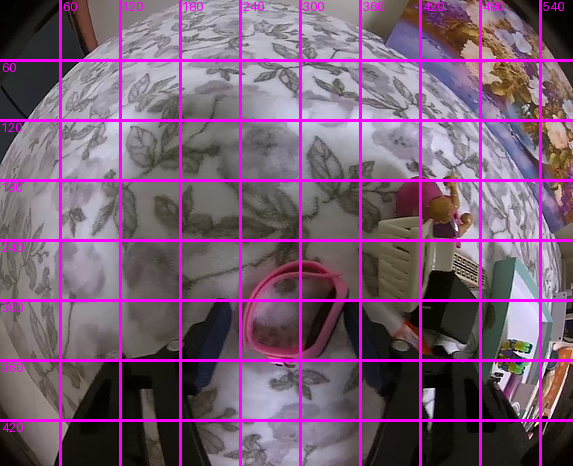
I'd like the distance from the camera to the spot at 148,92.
That's 0.145 metres.
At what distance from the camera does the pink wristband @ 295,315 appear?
0.126 metres or so.
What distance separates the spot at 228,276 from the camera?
That's 0.125 metres.
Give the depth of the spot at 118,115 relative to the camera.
Around 0.136 metres.
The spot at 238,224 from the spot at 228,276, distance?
Somewhere around 0.032 metres.
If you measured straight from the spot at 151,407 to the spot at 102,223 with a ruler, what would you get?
It comes to 0.135 metres.
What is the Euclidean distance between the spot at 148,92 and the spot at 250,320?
Estimated: 0.226 metres.
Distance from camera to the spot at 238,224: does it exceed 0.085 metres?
Yes.
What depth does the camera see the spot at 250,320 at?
Its depth is about 0.117 metres.
